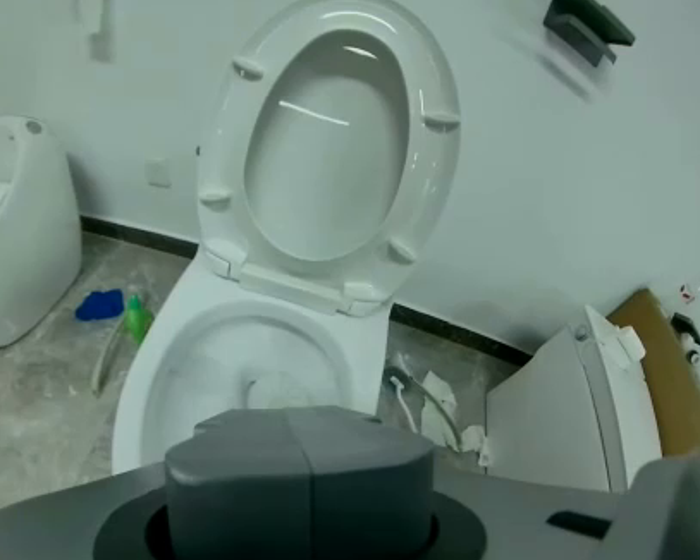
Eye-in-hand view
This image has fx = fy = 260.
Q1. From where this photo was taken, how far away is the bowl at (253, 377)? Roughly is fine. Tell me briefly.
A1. The bowl at (253, 377) sits 525 mm from the camera.

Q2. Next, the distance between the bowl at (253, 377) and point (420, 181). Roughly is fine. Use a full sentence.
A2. The distance from the bowl at (253, 377) to point (420, 181) is 500 mm.

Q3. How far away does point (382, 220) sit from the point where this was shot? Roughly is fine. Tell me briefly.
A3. From the lens, point (382, 220) is about 382 mm away.

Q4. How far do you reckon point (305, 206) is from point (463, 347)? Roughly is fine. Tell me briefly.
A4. Between point (305, 206) and point (463, 347), the distance is 994 mm.

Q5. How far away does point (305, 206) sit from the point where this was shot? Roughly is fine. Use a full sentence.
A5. The estimated depth of point (305, 206) from the camera is 413 mm.

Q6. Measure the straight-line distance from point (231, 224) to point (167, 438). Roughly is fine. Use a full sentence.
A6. The segment joining point (231, 224) and point (167, 438) has a length of 352 mm.

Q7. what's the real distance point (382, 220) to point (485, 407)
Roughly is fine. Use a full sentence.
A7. A string stretched from point (382, 220) to point (485, 407) would measure 938 mm.

